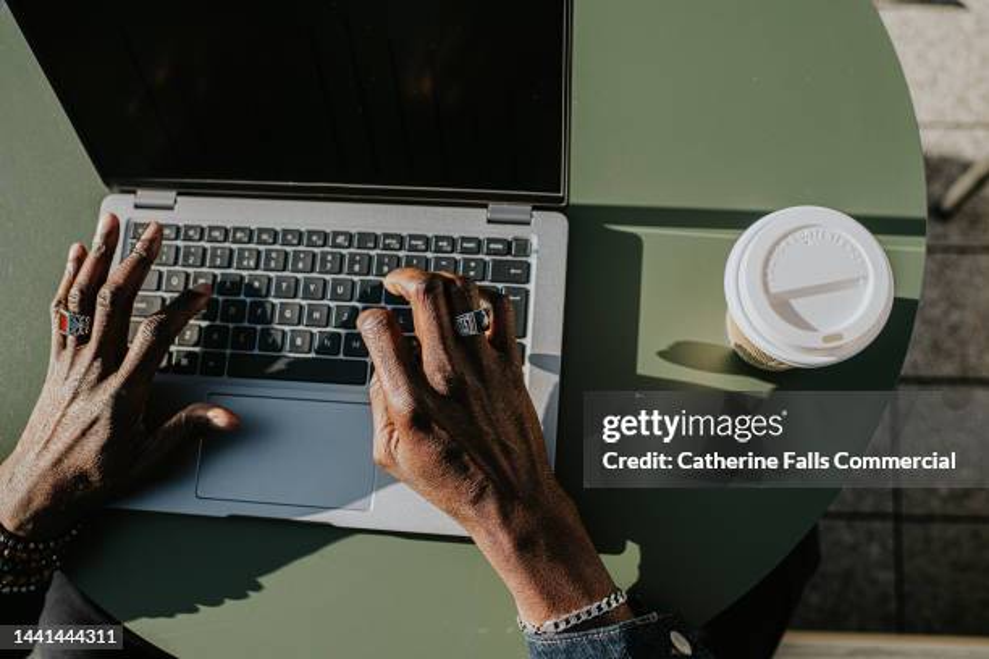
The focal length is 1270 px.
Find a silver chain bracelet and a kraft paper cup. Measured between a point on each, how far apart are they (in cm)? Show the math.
Silver chain bracelet: pixel (576, 616), depth ≈ 76.0 cm
Kraft paper cup: pixel (805, 289), depth ≈ 72.8 cm
Offset in the image plane ≈ 23.3 cm
Depth offset = 76.0 − 72.8 = 3.2 cm
Straight-line distance = √(offset in the image plane² + depth offset²) = √(23.3² + 3.2²) = 23.5 cm
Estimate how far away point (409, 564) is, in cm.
79.7
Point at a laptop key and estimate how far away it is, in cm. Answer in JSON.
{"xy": [298, 369], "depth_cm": 80.2}
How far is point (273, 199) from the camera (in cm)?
81.9
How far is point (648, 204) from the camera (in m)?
0.832
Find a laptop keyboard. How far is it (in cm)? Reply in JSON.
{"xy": [306, 293], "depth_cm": 81.1}
